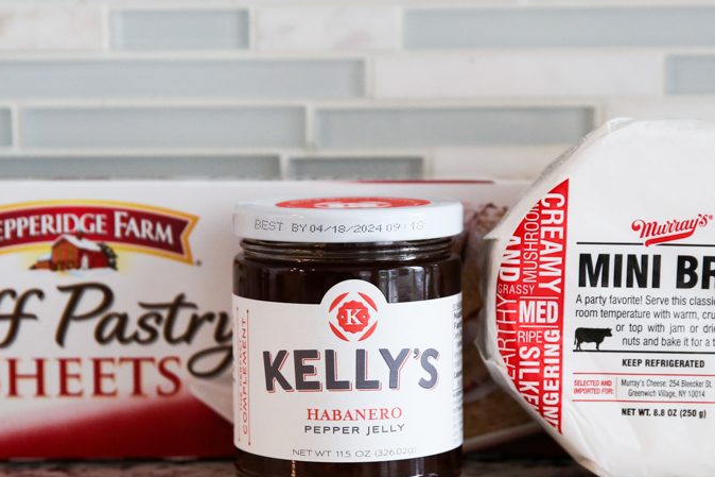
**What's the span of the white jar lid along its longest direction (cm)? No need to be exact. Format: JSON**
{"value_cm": 7}

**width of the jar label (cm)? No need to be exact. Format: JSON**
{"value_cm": 7}

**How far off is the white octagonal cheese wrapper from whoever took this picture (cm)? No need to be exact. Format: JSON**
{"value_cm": 49}

